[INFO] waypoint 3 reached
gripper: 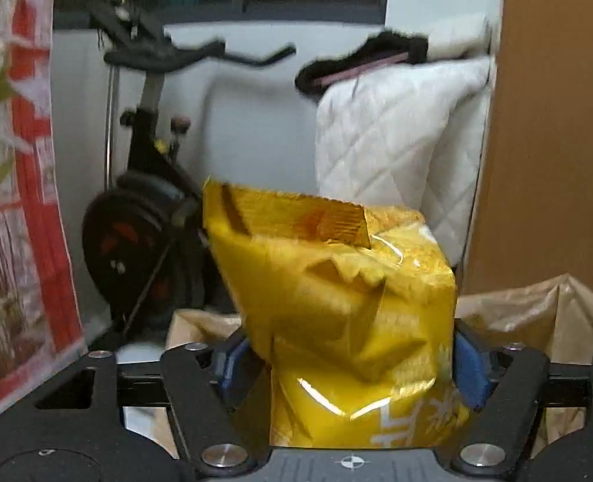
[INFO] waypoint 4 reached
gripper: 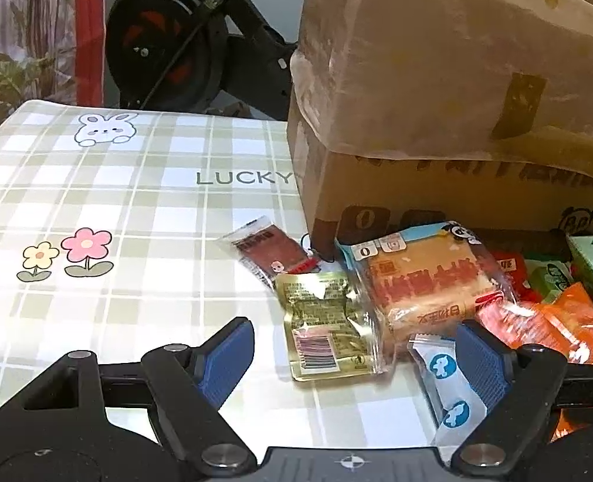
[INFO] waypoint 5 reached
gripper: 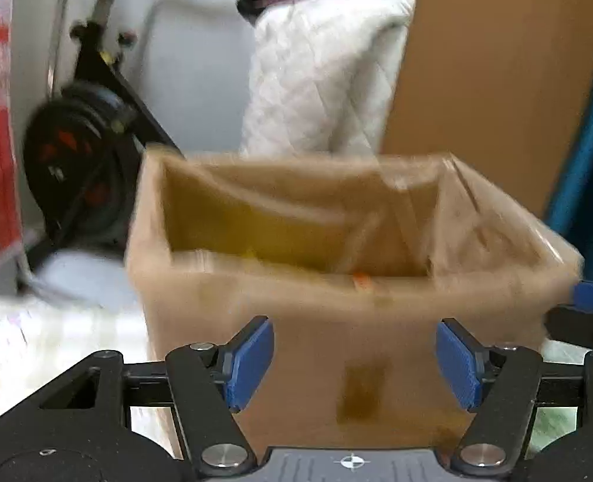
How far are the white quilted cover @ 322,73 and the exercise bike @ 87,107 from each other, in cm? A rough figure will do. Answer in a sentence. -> It comes to 71 cm.
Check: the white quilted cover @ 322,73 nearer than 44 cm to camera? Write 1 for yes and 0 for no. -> 0
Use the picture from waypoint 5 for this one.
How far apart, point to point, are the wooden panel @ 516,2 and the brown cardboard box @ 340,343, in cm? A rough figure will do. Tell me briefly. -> Around 58 cm.
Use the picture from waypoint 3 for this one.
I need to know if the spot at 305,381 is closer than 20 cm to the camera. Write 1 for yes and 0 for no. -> 1
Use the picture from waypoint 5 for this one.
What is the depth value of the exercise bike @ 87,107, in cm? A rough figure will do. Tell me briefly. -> Approximately 108 cm.
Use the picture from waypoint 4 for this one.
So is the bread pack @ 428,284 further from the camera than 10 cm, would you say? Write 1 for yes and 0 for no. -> 1
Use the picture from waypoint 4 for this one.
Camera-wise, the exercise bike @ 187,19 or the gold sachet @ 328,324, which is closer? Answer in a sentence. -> Pretty sure it's the gold sachet.
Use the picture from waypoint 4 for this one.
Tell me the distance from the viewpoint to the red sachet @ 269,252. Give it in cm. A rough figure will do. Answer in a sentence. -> The red sachet @ 269,252 sits about 32 cm away.
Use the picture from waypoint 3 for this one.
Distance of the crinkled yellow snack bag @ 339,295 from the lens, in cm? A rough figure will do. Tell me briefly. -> Depth: 10 cm.
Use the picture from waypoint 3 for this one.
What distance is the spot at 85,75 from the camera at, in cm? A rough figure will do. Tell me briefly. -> Roughly 128 cm from the viewpoint.
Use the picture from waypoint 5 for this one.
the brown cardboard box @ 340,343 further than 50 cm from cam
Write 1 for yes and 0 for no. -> 0
